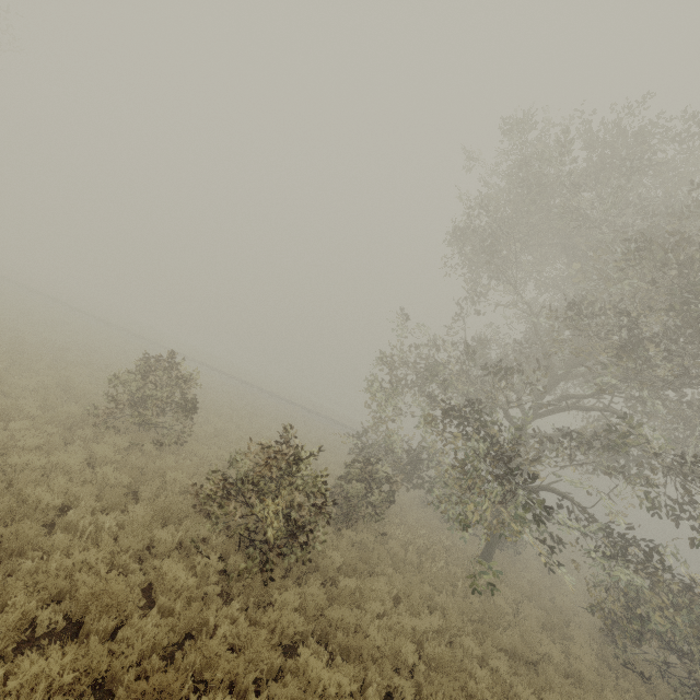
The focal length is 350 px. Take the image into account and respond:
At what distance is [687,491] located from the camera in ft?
28.8

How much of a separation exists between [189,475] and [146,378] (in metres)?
3.68

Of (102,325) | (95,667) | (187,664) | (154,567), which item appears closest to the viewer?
(95,667)

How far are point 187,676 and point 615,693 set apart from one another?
10.4m

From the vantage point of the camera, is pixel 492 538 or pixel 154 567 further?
pixel 492 538

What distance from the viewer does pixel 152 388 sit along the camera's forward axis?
488 inches

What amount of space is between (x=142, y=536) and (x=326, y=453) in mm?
14988

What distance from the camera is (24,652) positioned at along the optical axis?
4.52 m

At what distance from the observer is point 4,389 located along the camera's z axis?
35.8ft

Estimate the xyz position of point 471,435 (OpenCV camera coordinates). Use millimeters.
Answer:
(3580, 2520, 10273)

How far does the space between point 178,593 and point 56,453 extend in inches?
220

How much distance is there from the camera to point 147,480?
9.82 m

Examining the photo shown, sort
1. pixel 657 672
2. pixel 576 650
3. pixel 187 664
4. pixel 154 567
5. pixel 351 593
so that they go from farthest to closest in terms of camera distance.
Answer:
pixel 657 672 > pixel 576 650 > pixel 351 593 > pixel 154 567 > pixel 187 664

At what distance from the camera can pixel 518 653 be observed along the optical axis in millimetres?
8875

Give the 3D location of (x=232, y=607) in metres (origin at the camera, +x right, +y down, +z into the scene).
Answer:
(-2.10, 4.59, 6.24)

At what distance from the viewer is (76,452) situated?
356 inches

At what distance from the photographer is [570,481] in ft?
34.6

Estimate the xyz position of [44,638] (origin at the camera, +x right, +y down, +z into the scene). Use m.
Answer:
(-4.18, 3.94, 4.79)

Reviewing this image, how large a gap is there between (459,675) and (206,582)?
5.24 m

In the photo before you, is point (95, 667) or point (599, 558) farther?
point (599, 558)

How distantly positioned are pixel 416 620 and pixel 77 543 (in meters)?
7.43

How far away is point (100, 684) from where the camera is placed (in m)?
4.54

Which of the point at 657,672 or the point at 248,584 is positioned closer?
the point at 248,584
